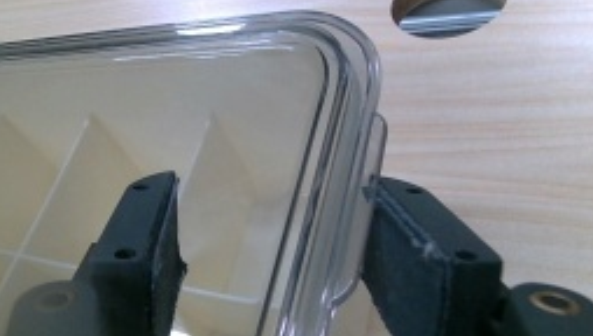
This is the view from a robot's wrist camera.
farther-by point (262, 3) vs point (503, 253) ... 112 millimetres
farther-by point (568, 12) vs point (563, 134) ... 29 millimetres
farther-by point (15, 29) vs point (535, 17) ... 142 millimetres
